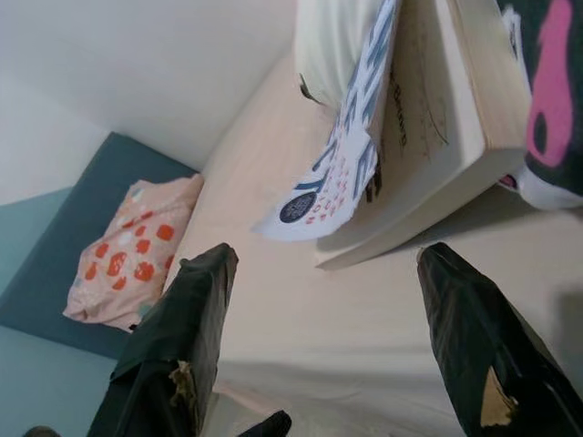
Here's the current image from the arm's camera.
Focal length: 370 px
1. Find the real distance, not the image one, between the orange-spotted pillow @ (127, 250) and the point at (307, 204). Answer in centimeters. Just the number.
119.4
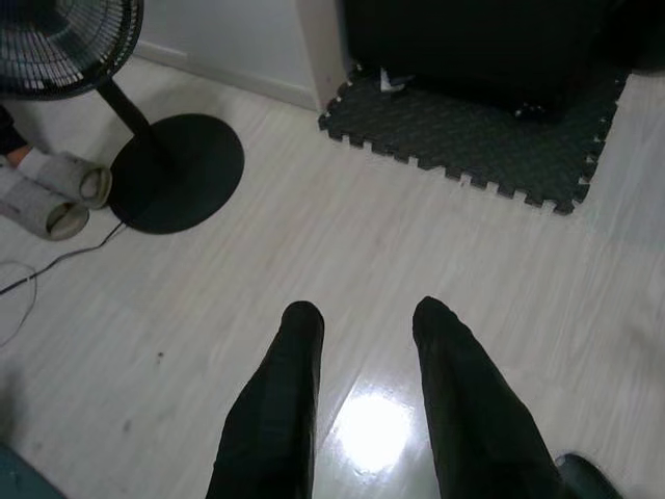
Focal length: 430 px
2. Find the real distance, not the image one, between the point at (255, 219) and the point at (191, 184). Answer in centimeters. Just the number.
17.5
